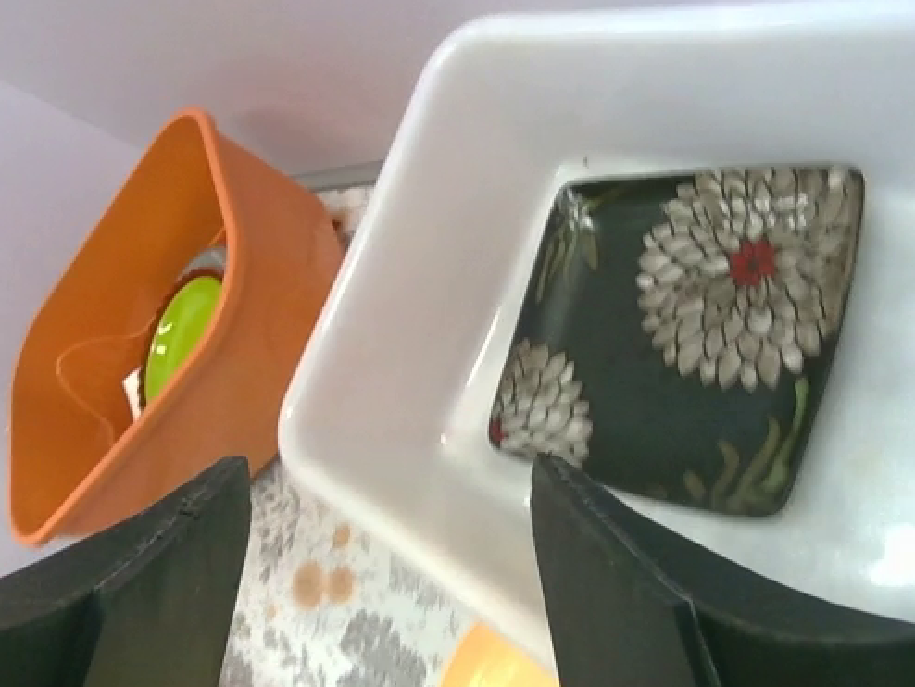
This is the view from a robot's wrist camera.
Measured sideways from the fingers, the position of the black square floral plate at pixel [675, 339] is 16.2 centimetres to the right.
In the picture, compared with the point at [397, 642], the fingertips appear higher.
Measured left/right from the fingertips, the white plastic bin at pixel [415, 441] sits 1.4 centimetres to the right.
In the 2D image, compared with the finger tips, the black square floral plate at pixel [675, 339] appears higher.
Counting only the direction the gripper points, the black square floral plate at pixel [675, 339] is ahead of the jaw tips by 20.7 centimetres.
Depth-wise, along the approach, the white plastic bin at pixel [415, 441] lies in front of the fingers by 21.9 centimetres.
